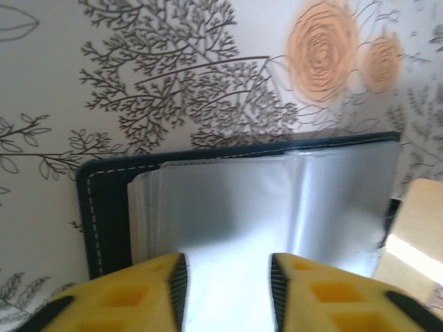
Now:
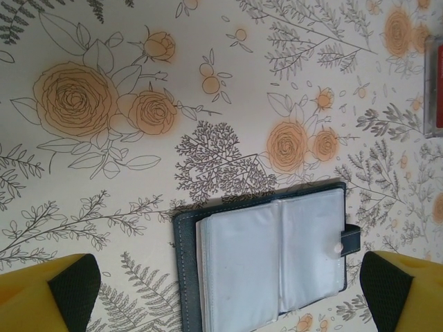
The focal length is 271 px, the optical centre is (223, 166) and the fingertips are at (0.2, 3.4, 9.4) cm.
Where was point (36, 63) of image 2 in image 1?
out of view
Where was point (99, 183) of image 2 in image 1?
out of view
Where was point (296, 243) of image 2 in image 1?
[318, 228]
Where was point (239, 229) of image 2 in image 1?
[222, 197]
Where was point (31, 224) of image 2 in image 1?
out of view
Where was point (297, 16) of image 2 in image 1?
out of view
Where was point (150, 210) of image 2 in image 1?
[17, 150]
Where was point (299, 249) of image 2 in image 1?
[321, 238]
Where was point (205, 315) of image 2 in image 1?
out of view
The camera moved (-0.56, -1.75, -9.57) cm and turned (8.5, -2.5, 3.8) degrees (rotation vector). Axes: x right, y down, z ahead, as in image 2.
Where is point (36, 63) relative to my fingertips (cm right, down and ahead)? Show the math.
Match in image 1: out of view, so can't triangulate
Depth ≈ 13.5 cm
Right of the camera ≈ -9.5 cm
Down from the camera ≈ -5.2 cm
From the fingertips = (right, down, depth) - fingertips = (-9.5, -5.2, 13.5) - (0.2, 3.4, 9.4) = (-9.7, -8.6, 4.1) cm
Between the fingers? no
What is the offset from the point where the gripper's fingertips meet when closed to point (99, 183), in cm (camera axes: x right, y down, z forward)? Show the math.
Match in image 1: out of view, so can't triangulate
Depth ≈ 15.3 cm
Right of the camera = (x - centre x) * depth / focal length = (99 - 223) * 15.3 / 271 = -7.0 cm
Down from the camera = (y - centre y) * depth / focal length = (183 - 166) * 15.3 / 271 = 1.0 cm
From the fingertips = (right, down, depth) - fingertips = (-7.0, 1.0, 15.3) - (0.2, 3.4, 9.4) = (-7.2, -2.4, 5.9) cm
Between the fingers? no
